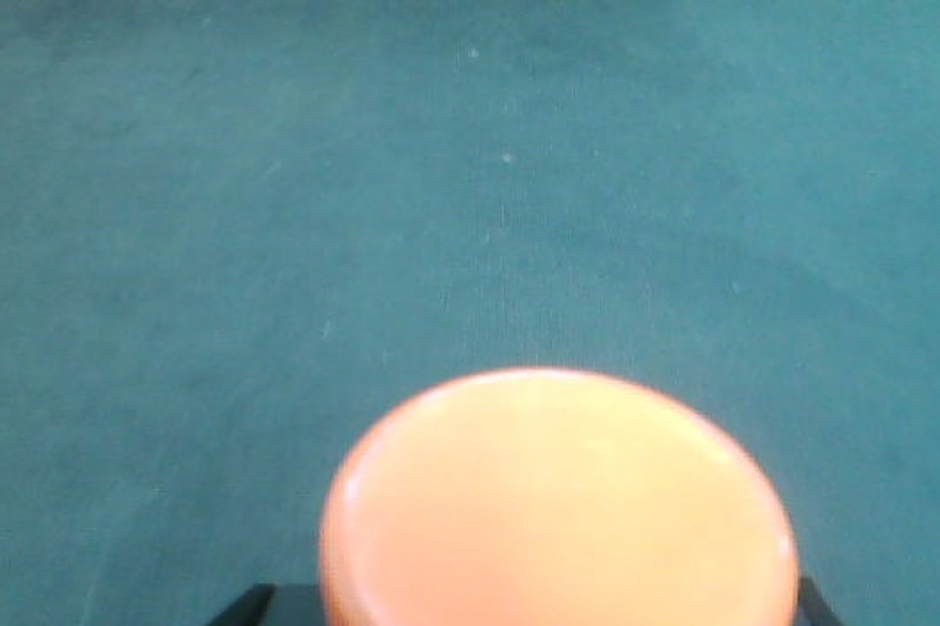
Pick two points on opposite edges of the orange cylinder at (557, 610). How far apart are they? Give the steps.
Actual span ≈ 4.1 cm
Endpoints: (326, 610), (793, 610)
Span in pixels = 793 − 326 = 467 px
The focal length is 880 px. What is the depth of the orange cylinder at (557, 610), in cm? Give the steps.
Distance = focal length × actual span ÷ span in pixels = 880 × 4.1 ÷ 467 = 7.7 cm
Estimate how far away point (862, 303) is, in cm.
52.0
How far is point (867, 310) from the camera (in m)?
0.517
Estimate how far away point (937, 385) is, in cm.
48.5
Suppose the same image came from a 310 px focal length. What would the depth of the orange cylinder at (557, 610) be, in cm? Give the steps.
Distance = focal length × actual span ÷ span in pixels = 310 × 4.1 ÷ 467 = 2.7 cm
